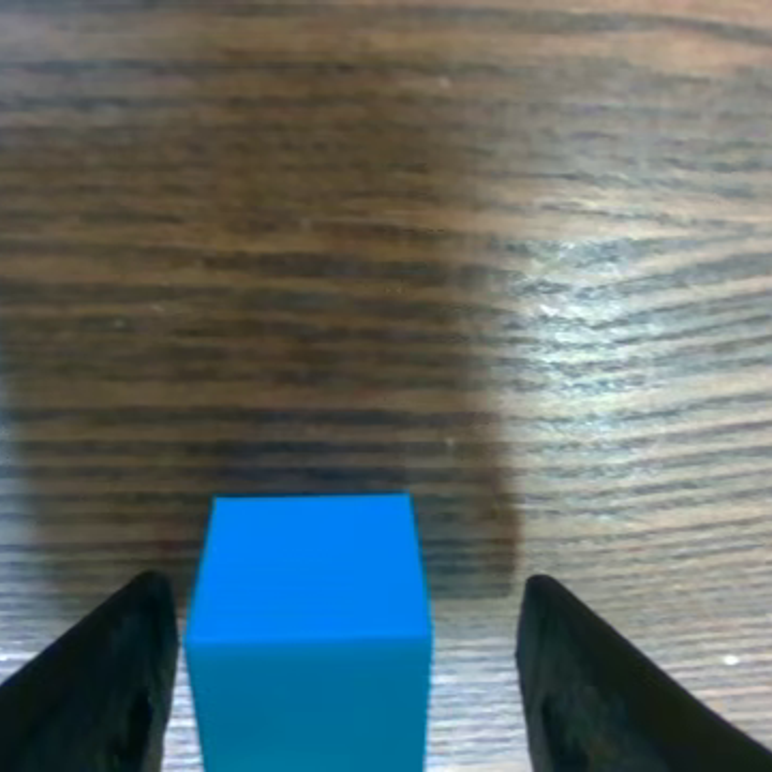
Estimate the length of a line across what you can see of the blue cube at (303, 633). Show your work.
Physical size ≈ 2.5 cm
Edge pixels: (187, 633), (429, 633)
Size in the image = 429 - 187 = 242 px
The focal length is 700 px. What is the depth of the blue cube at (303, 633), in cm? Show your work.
Depth = focal length × physical size / size in the image = 700 × 2.5 / 242 = 7.2 cm
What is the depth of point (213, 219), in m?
0.078
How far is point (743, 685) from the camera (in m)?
0.115
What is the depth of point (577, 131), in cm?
7.6
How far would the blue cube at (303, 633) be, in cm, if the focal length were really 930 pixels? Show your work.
Depth = focal length × physical size / size in the image = 930 × 2.5 / 242 = 9.6 cm
